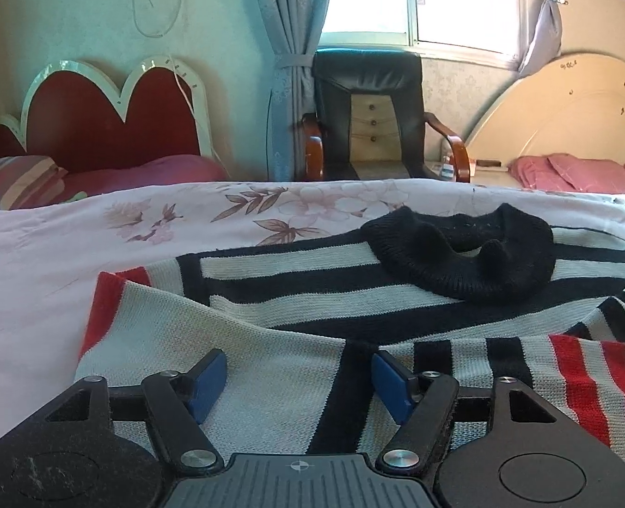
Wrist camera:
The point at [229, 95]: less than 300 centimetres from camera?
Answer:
Yes
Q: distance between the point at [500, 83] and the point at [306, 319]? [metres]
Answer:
Approx. 1.687 metres
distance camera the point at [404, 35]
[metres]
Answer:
Approx. 1.275 metres
